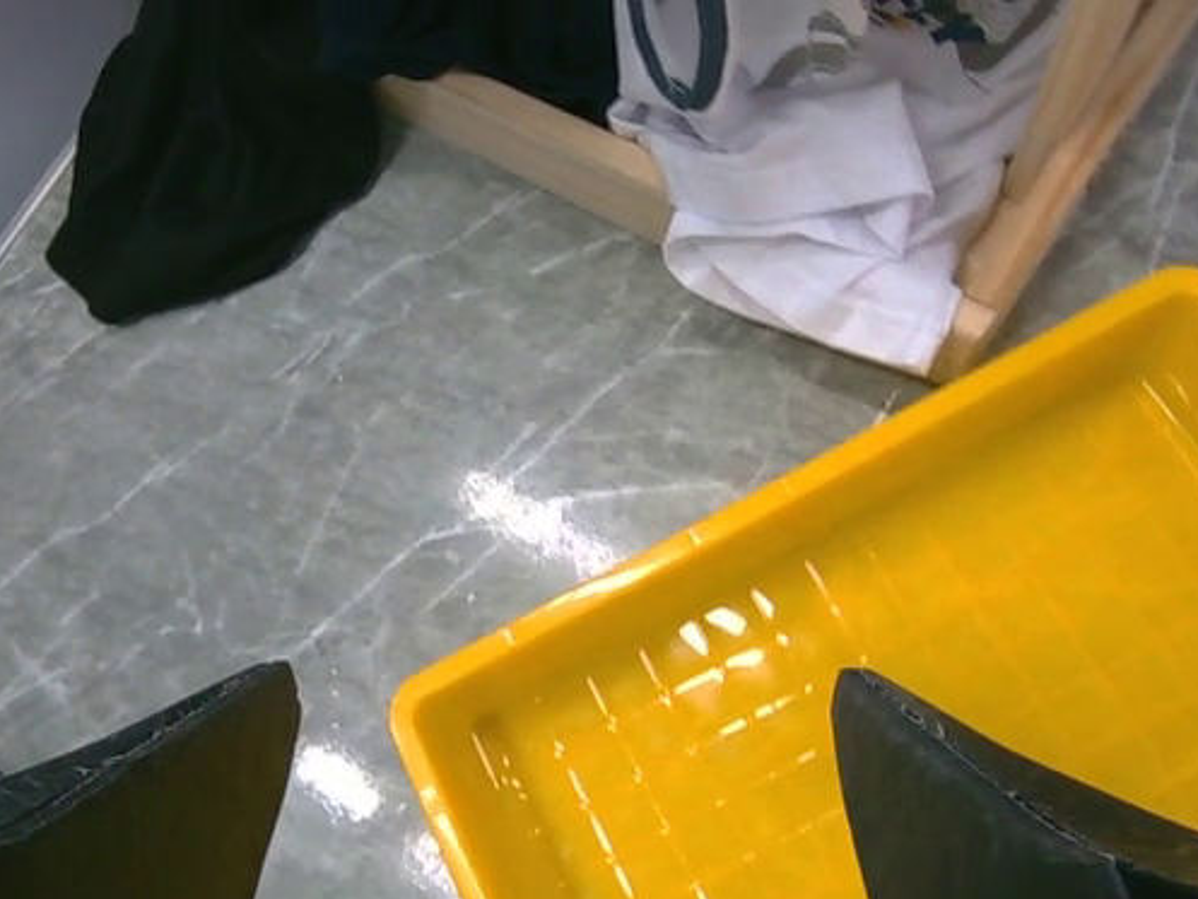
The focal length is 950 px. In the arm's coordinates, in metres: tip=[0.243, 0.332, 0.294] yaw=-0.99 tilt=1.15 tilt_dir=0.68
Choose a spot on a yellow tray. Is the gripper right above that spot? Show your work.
Yellow tray: at (1085, 548)
Where the gripper would land: (725, 782)
Gap right in the image: about 0.158 m
Gap up in the image: about 0.096 m
Image right, in the arm's axes = (cos(yaw), sin(yaw)) = (cos(-0.99), sin(-0.99)) = (0.549, -0.836)
Image up, in the arm's axes = (-sin(yaw), cos(yaw)) = (0.836, 0.549)
Move = gap right * image right + gap up * image up = 0.158 * (0.549, -0.836) + 0.096 * (0.836, 0.549) = (0.167, -0.079) m
New position = tip + move = (0.243, 0.332) + (0.167, -0.079) = (0.410, 0.253) m
Distance to move = sqrt(0.167^2 + (-0.079)^2) = 0.185 m
Lined up (within 0.02 m)? 0.185 >= 0.02, so no
